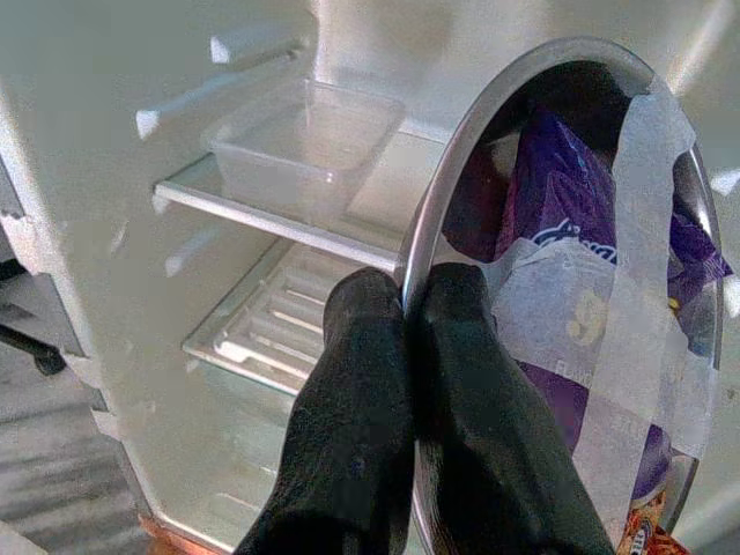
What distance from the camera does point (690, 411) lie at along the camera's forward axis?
154mm

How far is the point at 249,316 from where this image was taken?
1.474ft

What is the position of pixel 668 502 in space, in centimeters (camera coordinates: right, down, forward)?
(11.5, 8.9, 18.1)

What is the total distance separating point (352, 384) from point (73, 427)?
97.7cm

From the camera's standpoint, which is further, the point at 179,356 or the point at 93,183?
the point at 179,356

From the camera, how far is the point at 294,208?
12.60 inches

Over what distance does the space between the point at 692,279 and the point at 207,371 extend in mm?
406

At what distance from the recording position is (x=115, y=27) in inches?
10.06

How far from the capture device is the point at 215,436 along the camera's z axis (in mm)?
529

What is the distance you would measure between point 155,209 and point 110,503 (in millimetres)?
654

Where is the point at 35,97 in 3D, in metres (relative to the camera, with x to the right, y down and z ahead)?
(-0.165, -0.086, 0.231)

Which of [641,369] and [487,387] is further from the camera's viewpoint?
[641,369]

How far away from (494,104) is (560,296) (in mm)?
50

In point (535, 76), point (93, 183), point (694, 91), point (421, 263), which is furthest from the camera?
point (694, 91)

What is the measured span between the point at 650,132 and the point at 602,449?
0.320ft

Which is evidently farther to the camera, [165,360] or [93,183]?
[165,360]

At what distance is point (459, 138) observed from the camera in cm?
10.3

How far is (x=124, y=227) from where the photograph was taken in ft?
1.020

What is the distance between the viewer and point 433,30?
434 millimetres

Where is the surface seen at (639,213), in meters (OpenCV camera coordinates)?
(0.079, -0.017, 0.137)

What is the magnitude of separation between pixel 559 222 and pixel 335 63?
40.7 centimetres

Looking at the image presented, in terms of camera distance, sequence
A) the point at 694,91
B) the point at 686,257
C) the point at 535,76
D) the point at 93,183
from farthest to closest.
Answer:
the point at 694,91
the point at 93,183
the point at 686,257
the point at 535,76

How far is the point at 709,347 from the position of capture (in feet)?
0.613
